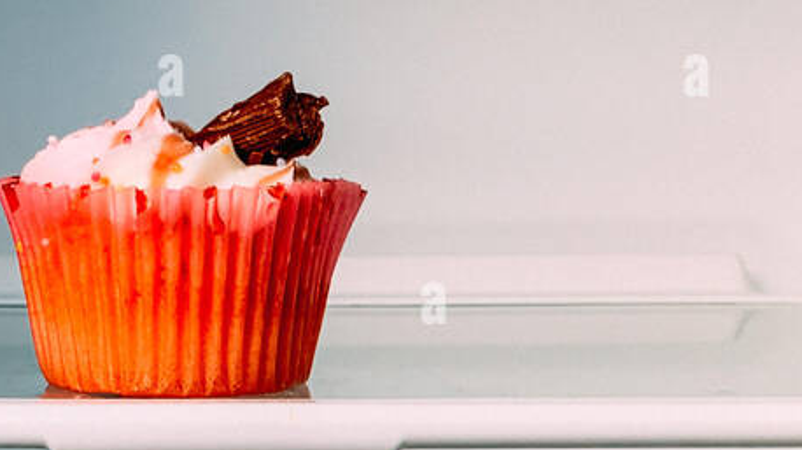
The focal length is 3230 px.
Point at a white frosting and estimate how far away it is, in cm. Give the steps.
Pixel: (144, 154)
Endpoints: (37, 151), (291, 165)
Size in pixels = √((291 − 37)² + (165 − 151)²) = 254 px
True size ≈ 5.1 cm
Distance from the camera = focal length × true size ÷ size in pixels = 3230 × 5.1 ÷ 254 = 64.9 cm
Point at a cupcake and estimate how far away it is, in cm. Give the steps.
Pixel: (179, 251)
Endpoints: (28, 303), (359, 188)
Size in pixels = √((359 − 28)² + (303 − 188)²) = 350 px
True size ≈ 7.1 cm
Distance from the camera = focal length × true size ÷ size in pixels = 3230 × 7.1 ÷ 350 = 65.5 cm
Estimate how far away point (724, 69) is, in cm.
83.0
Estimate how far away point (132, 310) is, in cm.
65.2
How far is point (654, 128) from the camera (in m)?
0.832
